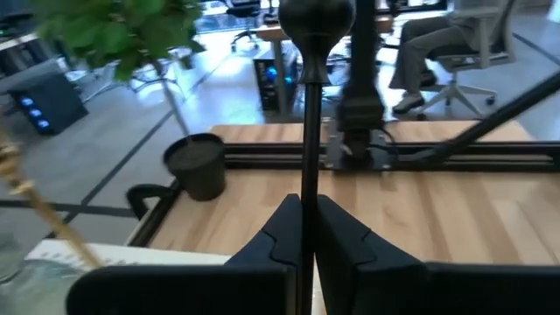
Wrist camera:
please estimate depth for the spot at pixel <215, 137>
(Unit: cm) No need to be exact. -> approx. 58cm
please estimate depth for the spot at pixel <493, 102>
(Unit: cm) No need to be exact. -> approx. 226cm
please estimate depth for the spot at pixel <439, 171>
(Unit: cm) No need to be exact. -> approx. 56cm
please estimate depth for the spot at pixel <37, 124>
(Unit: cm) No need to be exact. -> approx. 296cm
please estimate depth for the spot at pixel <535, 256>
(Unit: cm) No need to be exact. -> approx. 40cm
